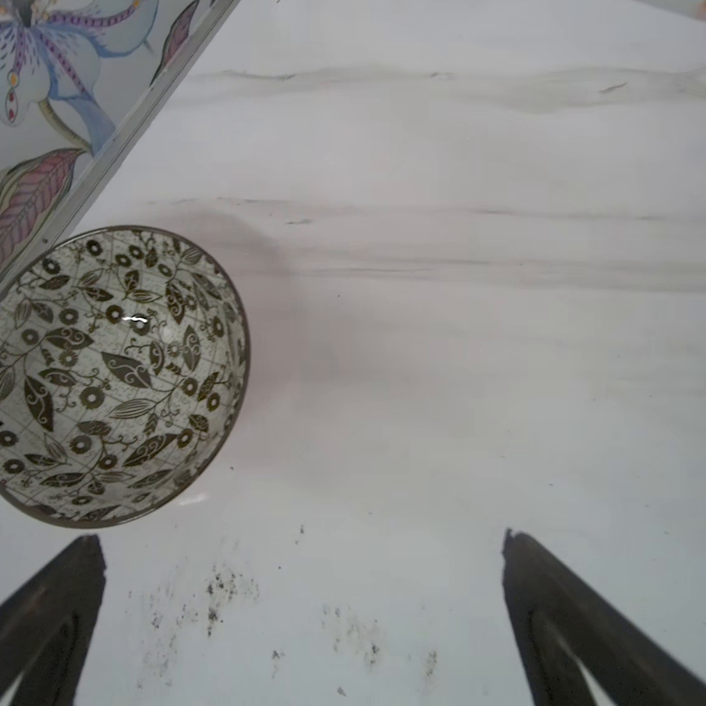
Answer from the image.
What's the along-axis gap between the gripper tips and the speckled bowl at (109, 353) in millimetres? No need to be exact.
Something like 129 millimetres.

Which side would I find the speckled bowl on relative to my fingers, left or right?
Left.

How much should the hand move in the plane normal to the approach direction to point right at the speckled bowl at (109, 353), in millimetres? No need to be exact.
Move the gripper 99 millimetres to the left and 23 millimetres down.

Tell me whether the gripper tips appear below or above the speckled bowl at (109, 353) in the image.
In the image, the gripper tips are below the speckled bowl at (109, 353).

